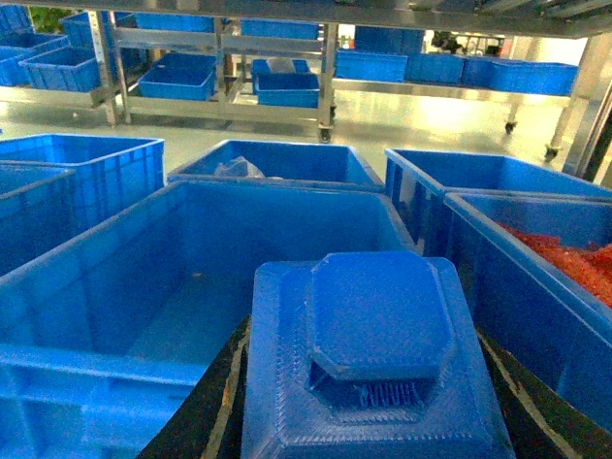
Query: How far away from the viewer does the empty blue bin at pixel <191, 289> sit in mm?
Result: 595 mm
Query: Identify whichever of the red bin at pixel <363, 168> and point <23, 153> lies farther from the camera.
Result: not in frame
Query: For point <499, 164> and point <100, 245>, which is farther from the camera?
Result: point <499, 164>
